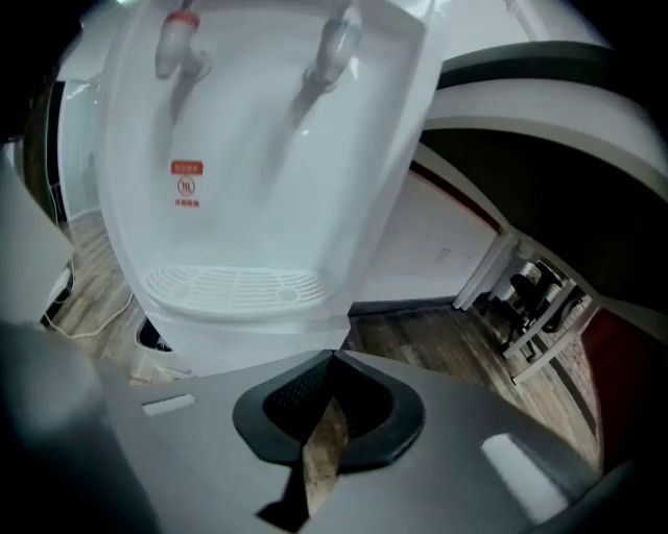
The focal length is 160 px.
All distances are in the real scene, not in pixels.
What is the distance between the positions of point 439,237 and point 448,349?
0.587 metres

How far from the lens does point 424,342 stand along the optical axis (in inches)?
26.89

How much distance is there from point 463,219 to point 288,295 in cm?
80.9

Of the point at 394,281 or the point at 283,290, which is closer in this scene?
the point at 283,290

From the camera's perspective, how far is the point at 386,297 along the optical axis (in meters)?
0.726

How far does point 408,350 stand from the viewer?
629 mm

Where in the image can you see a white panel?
(240, 349)

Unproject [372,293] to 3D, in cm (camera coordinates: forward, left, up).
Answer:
(68.1, -16.6, -11.5)

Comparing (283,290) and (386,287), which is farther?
(386,287)

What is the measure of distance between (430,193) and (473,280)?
815 mm

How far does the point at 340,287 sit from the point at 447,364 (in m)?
0.795

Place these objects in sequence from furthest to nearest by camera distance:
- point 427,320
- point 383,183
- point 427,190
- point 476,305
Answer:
point 476,305
point 427,320
point 427,190
point 383,183

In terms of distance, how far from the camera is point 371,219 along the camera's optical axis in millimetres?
158

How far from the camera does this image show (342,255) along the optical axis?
182mm

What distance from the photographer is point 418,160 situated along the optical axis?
40.1 cm

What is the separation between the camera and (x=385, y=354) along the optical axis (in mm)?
597

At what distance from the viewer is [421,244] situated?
0.597 m

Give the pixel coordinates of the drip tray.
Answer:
[235, 285]

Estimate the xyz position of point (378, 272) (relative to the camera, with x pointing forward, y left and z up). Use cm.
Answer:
(61.8, -17.6, -2.1)
